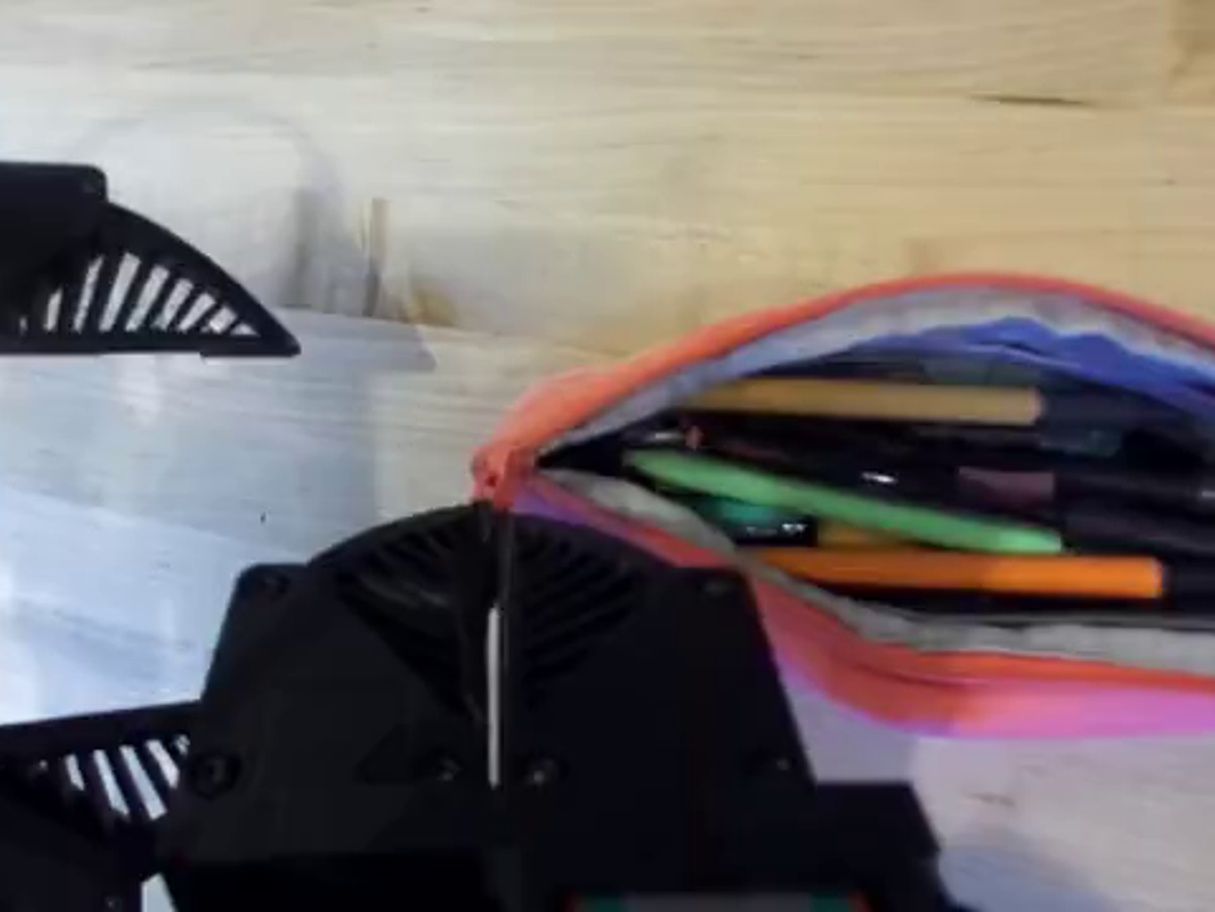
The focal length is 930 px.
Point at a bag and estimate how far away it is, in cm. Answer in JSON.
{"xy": [879, 482], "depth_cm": 25.1}
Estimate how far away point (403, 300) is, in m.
0.345
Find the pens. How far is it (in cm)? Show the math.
Location: (930, 520)
Opposite edges: (628, 461), (1061, 552)
Apparent size = √((1061 - 628)² + (552 - 461)²) = 442 px
True size ≈ 11.3 cm
Distance from the camera = focal length × true size / apparent size = 930 × 11.3 / 442 = 23.8 cm
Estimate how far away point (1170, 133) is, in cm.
27.1
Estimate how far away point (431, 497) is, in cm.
33.8
